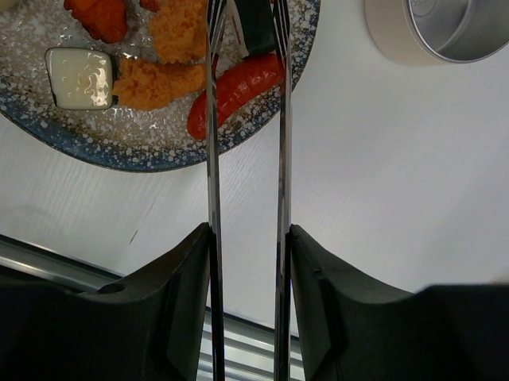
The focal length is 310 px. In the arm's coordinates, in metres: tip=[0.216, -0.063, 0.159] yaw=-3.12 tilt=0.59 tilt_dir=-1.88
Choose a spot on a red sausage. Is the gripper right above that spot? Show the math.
Red sausage: pixel (257, 75)
Where the gripper would land: (219, 165)
Offset right in the picture ≈ 0.027 m
Offset up in the picture ≈ 0.078 m
Picture right, in the arm's axes = (cos(yaw), sin(yaw)) = (cos(-3.12), sin(-3.12)) = (-1.000, -0.022)
Picture up, in the arm's axes = (-sin(yaw), cos(yaw)) = (0.022, -1.000)
Move = offset right × picture right + offset up × picture up = 0.027 × (-1.000, -0.022) + 0.078 × (0.022, -1.000) = (-0.025, -0.079) m
Target = tip + move = (0.216, -0.063) + (-0.025, -0.079) = (0.191, -0.142) m
Length of the move = √((-0.025)² + (-0.079)²) = 0.083 m
Lined up (within 0.02 m)? 0.083 ≥ 0.02, so no
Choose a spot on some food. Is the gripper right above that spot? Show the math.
Food: pixel (80, 73)
Where the gripper would land: (219, 165)
Offset right in the picture ≈ -0.100 m
Offset up in the picture ≈ 0.077 m
Picture right, in the arm's axes = (cos(yaw), sin(yaw)) = (cos(-3.12), sin(-3.12)) = (-1.000, -0.022)
Picture up, in the arm's axes = (-sin(yaw), cos(yaw)) = (0.022, -1.000)
Move = offset right × picture right + offset up × picture up = -0.100 × (-1.000, -0.022) + 0.077 × (0.022, -1.000) = (0.102, -0.075) m
Target = tip + move = (0.216, -0.063) + (0.102, -0.075) = (0.318, -0.138) m
Length of the move = √(0.102² + (-0.075)²) = 0.127 m
Lined up (within 0.02 m)? 0.127 ≥ 0.02, so no
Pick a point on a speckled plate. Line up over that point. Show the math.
Speckled plate: pixel (117, 138)
Where the gripper would land: (219, 165)
Offset right in the picture ≈ -0.085 m
Offset up in the picture ≈ 0.028 m
Picture right, in the arm's axes = (cos(yaw), sin(yaw)) = (cos(-3.12), sin(-3.12)) = (-1.000, -0.022)
Picture up, in the arm's axes = (-sin(yaw), cos(yaw)) = (0.022, -1.000)
Move = offset right × picture right + offset up × picture up = -0.085 × (-1.000, -0.022) + 0.028 × (0.022, -1.000) = (0.086, -0.026) m
Target = tip + move = (0.216, -0.063) + (0.086, -0.026) = (0.302, -0.089) m
Length of the move = √(0.086² + (-0.026)²) = 0.090 m
Lined up before the move (within 0.02 m)? 0.090 ≥ 0.02, so no
